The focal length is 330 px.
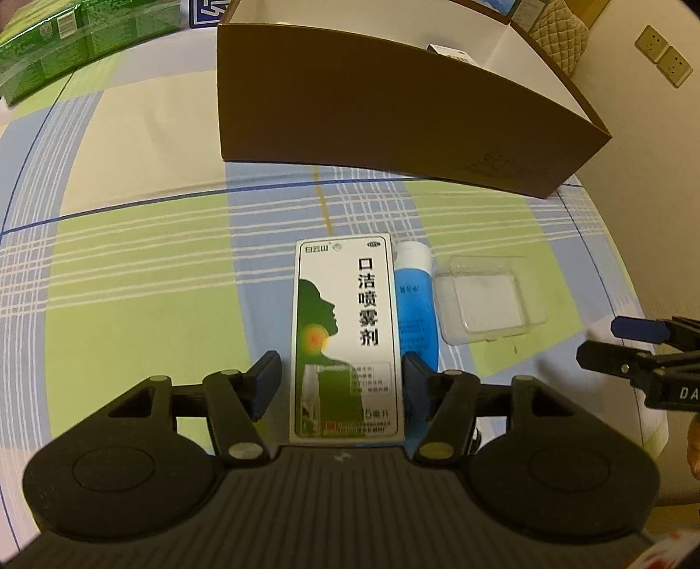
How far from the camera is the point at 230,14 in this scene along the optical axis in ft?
0.473

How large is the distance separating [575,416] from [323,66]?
0.207m

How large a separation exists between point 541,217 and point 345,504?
35.1 centimetres

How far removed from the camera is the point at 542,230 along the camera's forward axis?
0.294 metres

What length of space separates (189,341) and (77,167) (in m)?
0.196

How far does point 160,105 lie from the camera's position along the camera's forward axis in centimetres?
24.7

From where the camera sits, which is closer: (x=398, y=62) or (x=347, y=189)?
(x=398, y=62)

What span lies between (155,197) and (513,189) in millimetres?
333

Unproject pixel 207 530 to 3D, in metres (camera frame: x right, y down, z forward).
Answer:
(-0.021, 0.040, 0.037)

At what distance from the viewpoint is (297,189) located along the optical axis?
0.795 feet

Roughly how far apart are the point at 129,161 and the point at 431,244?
0.854 feet

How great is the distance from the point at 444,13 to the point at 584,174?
704 mm

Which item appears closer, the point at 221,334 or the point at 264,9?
the point at 221,334

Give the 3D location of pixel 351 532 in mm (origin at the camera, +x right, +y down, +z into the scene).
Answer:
(1, 40, 40)

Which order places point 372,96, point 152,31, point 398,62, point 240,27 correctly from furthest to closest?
point 152,31 → point 372,96 → point 398,62 → point 240,27

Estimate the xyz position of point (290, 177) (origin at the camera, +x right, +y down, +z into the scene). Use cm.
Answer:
(-4.0, -7.9, 24.5)

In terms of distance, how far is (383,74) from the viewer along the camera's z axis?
0.573 ft

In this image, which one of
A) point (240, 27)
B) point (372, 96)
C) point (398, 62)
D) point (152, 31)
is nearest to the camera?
point (240, 27)

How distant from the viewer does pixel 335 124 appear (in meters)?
0.215

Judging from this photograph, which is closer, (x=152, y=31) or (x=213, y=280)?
(x=213, y=280)

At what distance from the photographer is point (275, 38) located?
0.144 meters

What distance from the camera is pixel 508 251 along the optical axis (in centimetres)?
26.8

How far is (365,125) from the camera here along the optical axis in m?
0.217
